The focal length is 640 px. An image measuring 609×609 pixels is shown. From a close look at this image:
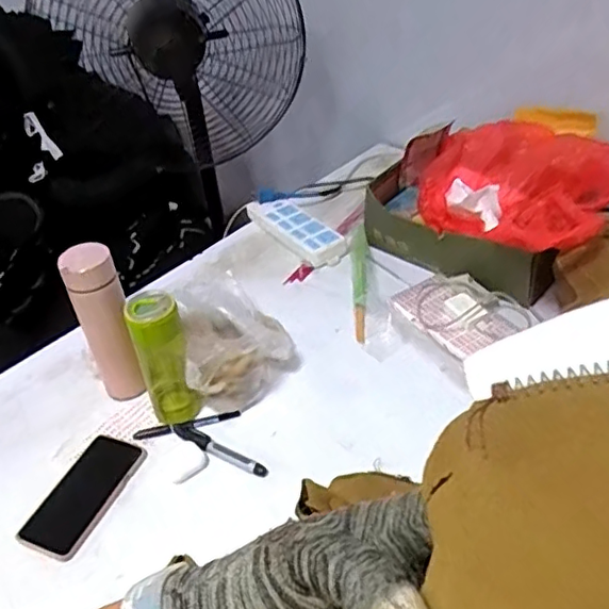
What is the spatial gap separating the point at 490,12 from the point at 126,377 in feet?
3.886

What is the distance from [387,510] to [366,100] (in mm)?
1453

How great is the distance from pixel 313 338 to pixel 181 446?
11.18 inches

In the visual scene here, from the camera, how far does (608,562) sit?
191 mm

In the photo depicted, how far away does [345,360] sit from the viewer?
979 millimetres

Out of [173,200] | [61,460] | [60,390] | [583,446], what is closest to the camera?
[583,446]

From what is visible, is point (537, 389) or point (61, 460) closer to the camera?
point (537, 389)

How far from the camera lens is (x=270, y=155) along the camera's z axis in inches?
66.22

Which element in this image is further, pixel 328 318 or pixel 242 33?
pixel 242 33

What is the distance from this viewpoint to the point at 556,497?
7.97 inches

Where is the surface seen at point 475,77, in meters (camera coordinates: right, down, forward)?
(0.419, -0.558, 1.577)

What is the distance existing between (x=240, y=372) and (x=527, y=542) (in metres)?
0.734

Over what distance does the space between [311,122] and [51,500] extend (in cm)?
113.3

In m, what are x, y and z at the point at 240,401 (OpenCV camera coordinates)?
(-0.091, 0.138, 0.912)

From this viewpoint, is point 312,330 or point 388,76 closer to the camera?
point 312,330

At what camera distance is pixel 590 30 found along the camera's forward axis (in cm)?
149.9

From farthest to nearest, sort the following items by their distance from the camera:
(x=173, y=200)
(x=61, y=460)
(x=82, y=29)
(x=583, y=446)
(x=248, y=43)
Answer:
(x=173, y=200) → (x=248, y=43) → (x=82, y=29) → (x=61, y=460) → (x=583, y=446)

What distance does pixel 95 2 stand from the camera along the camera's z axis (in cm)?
124.1

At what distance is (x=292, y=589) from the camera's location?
24.1 cm

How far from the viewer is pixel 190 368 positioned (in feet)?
2.592

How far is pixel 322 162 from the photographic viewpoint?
173.4 centimetres

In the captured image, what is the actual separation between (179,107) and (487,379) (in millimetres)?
1474

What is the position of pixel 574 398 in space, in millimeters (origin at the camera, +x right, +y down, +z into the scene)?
(90, 31, 214)
